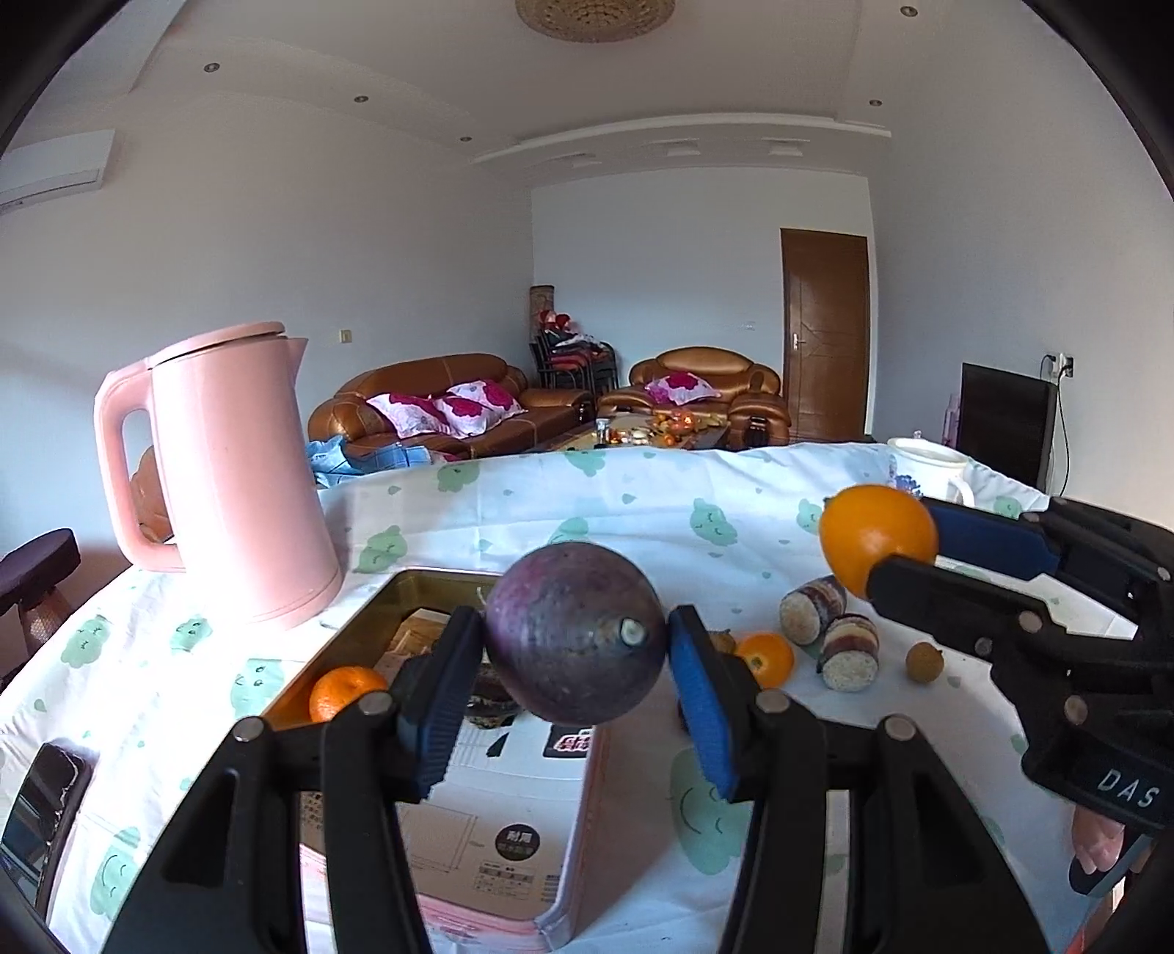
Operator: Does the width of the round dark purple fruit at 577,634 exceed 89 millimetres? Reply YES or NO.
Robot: NO
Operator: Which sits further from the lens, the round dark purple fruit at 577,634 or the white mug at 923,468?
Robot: The white mug, it's more distant.
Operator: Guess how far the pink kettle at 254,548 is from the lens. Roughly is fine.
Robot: It's about 27 centimetres away.
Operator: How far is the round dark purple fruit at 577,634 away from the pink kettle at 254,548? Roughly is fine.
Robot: Just about 29 centimetres.
